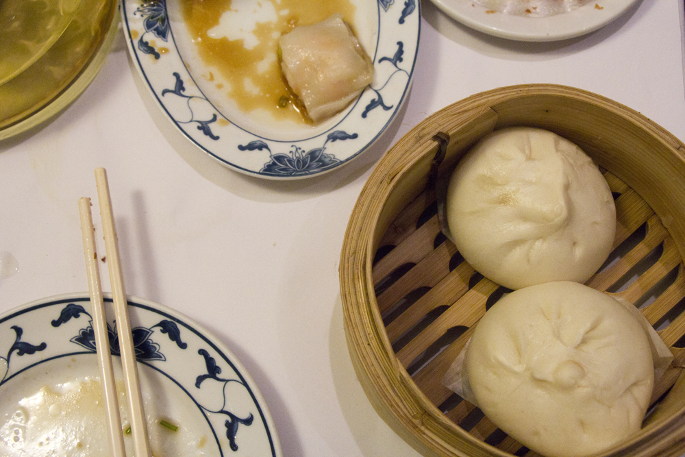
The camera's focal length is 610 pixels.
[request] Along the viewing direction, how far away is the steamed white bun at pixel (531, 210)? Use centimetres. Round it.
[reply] Estimated at 31cm.
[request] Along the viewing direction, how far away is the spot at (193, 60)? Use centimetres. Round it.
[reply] Estimated at 38cm.
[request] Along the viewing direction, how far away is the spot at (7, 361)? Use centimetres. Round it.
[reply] Estimated at 31cm.
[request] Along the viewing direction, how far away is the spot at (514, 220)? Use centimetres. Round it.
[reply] Estimated at 32cm.
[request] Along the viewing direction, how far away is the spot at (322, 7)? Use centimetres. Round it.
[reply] Estimated at 40cm.
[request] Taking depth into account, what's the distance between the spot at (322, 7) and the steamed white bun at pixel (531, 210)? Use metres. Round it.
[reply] Estimated: 0.20m.
